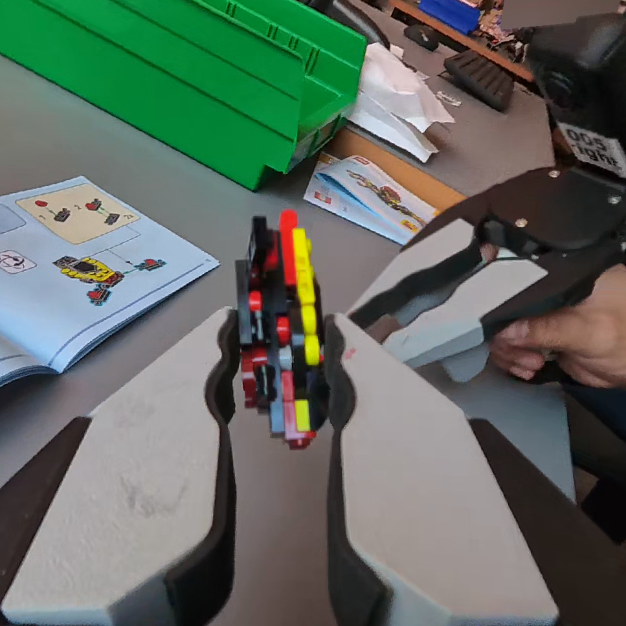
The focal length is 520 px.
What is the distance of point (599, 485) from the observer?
0.46 metres

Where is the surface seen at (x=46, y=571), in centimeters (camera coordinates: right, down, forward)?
(-3.5, 3.4, 6.3)

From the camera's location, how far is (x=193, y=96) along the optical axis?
1.275 feet

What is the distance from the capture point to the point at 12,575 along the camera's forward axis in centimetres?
6.2

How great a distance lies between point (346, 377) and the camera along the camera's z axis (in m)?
0.10

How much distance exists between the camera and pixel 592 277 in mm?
254

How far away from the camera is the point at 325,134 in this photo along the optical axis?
477mm

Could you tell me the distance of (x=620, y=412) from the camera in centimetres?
33.7

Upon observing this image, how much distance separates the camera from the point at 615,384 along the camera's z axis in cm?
32.0

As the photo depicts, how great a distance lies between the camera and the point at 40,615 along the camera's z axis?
58mm
